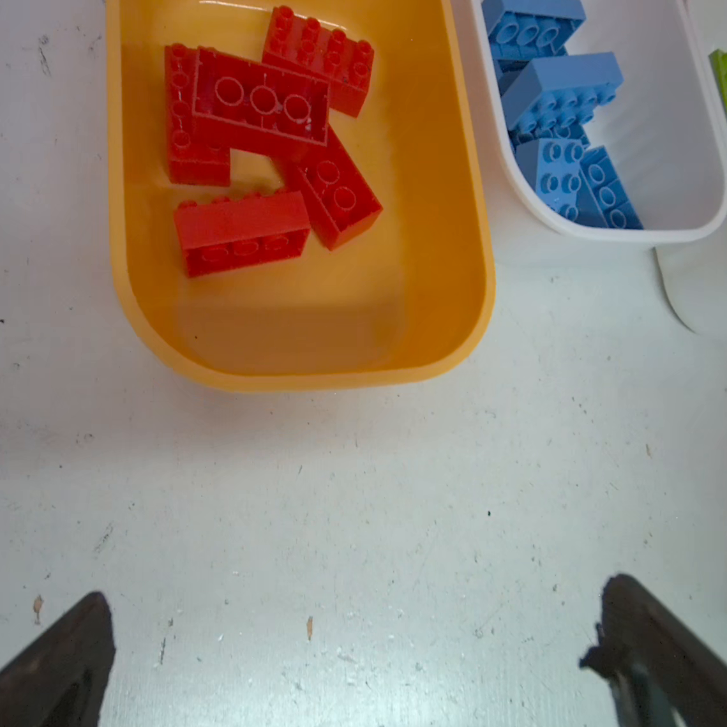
Which way to the yellow-orange plastic tub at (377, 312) from the tool tip, left or right?
Answer: right
Tool tip moves 34 centimeters along its heading. Still short of the yellow-orange plastic tub afterwards?
Answer: nope
Does the end effector need a leftward or rightward shift to align with the blue studded plastic brick at (556, 91)?
Answer: right
Quick one: in the hand's frame, is the red lego at (309, 49) up or down from the tool line, and how far?
Answer: 13.4 centimeters up
How far forward must the end effector still travel before its fingertips come level with the blue studded plastic brick at (556, 91)?
Answer: about 22.5 centimeters
Tell me how far into the scene the red lego at (309, 49) sits, measured from the camera.
Answer: about 24.6 centimeters
